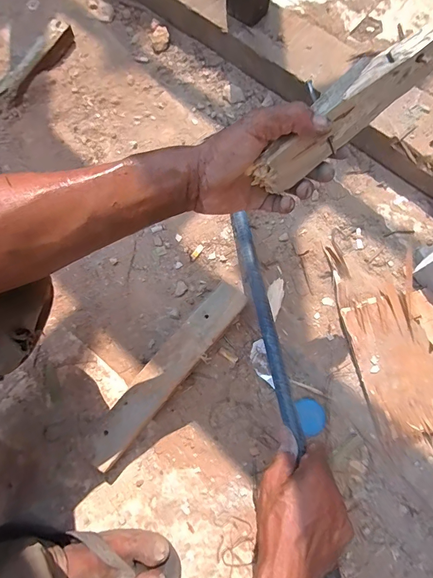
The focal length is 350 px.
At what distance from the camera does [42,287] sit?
35.1cm

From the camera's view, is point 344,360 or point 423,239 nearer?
point 344,360

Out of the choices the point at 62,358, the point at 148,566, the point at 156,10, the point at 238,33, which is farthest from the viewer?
the point at 156,10

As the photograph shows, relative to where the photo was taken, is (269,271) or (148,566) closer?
(148,566)

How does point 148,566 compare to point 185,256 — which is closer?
point 148,566

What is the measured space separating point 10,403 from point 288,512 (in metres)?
0.437

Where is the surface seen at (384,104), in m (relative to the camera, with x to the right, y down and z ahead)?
(0.148, -0.162, 0.313)

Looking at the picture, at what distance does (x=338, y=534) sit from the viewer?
13.27 inches

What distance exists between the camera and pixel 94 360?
1.835 ft

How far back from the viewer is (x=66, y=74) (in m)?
0.710

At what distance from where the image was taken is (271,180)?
0.333 m

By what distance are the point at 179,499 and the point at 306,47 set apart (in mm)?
788

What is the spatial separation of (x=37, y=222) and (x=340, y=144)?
0.273 m

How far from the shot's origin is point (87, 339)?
1.878ft

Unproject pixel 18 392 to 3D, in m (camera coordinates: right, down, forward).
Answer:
(-0.303, 0.160, 0.541)

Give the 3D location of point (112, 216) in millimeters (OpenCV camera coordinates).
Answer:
(-87, -60, 299)

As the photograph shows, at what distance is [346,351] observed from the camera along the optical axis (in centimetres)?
54.5

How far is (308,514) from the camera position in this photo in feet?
1.093

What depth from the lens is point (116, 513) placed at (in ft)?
1.641

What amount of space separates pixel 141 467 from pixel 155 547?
10.2cm

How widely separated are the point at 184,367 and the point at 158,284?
15.6 cm

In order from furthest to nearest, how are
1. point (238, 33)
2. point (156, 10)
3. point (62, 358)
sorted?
point (156, 10), point (238, 33), point (62, 358)

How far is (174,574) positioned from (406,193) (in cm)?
69.4
